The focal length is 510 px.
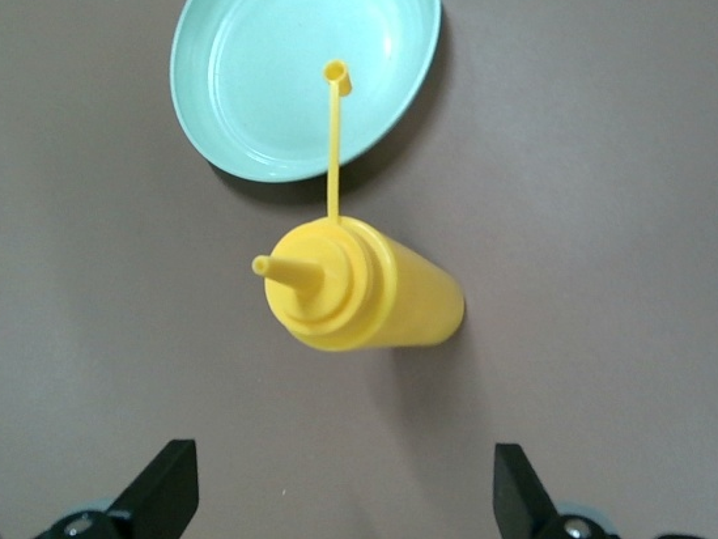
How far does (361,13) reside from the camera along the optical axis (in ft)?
1.128

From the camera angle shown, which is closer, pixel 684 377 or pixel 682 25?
pixel 684 377

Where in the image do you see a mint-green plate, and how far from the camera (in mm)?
[232,111], 369 mm

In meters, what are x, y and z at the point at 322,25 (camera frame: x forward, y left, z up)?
(0.354, 0.025, 0.171)

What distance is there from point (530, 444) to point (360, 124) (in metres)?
0.218

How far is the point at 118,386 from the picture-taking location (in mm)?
379

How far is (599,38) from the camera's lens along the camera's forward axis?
28.7 centimetres

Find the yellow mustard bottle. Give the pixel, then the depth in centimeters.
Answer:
(361, 302), 16.0 centimeters

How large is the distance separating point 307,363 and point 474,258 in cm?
12.4

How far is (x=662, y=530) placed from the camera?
0.240m

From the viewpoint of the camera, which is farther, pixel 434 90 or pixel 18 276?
pixel 18 276

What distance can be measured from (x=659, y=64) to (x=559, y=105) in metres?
0.057

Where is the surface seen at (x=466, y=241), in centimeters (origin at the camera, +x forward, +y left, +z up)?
(29.8, -6.4, 1.7)

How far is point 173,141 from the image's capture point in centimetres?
39.4

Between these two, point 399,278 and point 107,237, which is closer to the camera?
point 399,278

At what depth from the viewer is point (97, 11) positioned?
1.469ft

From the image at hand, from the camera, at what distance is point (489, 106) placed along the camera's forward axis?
1.002ft

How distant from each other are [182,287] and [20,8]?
33.9cm

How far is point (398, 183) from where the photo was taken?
1.050 ft
